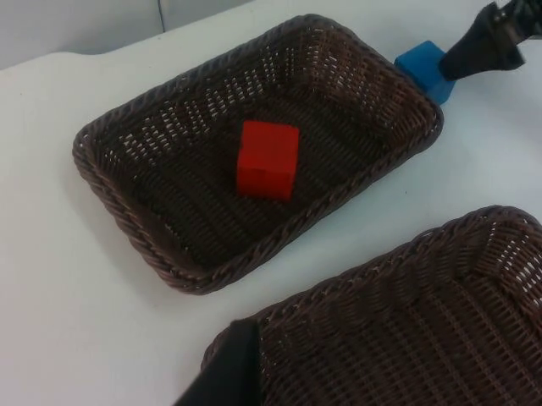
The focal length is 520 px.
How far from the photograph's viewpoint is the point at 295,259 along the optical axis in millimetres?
465

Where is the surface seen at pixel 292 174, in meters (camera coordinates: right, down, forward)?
(0.015, -0.032, 0.432)

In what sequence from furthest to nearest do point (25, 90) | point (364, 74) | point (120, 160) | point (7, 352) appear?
point (25, 90)
point (364, 74)
point (120, 160)
point (7, 352)

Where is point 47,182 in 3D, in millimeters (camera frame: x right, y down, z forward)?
(-214, -28, 494)

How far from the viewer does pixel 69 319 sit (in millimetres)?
427

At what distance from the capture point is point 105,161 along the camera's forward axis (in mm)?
444

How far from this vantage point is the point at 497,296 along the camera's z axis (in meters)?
0.442

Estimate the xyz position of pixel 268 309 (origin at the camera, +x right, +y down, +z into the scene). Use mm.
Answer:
(-5, 70, 376)

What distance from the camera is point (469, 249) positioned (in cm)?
42.9

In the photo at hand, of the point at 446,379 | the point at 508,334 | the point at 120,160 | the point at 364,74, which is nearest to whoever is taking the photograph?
the point at 446,379

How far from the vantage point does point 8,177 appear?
0.496m

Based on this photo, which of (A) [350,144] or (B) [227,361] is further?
(A) [350,144]

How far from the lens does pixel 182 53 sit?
592mm

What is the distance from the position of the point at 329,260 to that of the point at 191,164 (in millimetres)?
159

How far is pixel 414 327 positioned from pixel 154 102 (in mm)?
295

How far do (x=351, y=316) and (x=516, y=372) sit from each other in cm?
30.3

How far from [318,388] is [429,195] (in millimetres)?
221

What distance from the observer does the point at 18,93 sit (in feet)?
1.803

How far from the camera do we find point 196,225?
46.0 cm

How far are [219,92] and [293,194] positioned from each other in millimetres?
123

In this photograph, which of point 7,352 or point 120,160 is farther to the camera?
point 120,160

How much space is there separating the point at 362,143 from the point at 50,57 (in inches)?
13.99

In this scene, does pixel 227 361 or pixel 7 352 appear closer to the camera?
pixel 227 361
